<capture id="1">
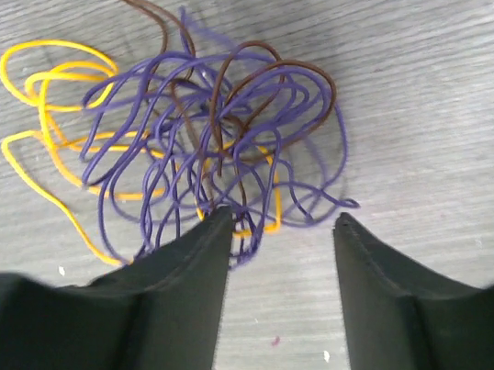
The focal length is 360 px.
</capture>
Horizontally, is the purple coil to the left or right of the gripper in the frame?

left

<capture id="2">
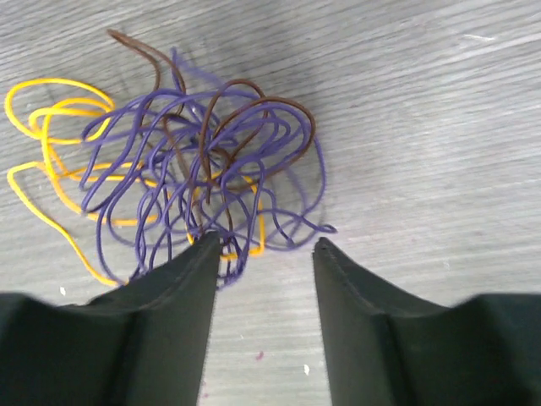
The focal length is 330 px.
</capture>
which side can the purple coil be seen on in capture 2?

left

